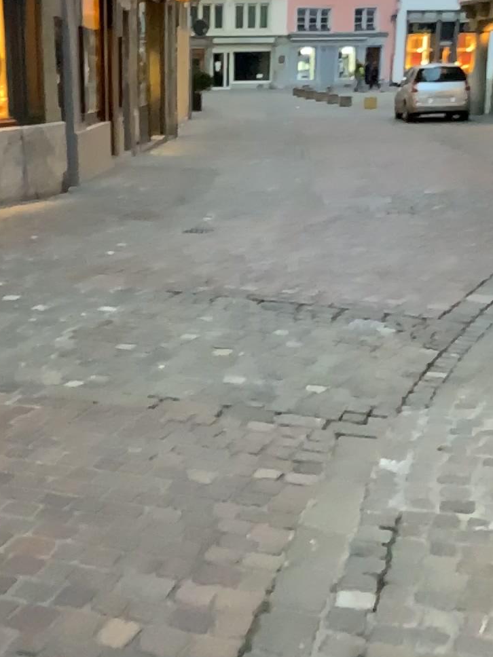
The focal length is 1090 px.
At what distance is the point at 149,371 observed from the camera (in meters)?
4.65

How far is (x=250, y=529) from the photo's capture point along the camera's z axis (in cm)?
312

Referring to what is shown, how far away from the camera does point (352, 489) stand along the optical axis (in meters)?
3.48

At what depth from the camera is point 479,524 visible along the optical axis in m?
3.21

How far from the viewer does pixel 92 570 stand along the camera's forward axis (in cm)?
281

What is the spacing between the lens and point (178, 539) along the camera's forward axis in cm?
302

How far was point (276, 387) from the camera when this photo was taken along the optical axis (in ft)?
14.9

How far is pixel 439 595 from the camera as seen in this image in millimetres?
2762

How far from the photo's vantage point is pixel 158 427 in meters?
3.95
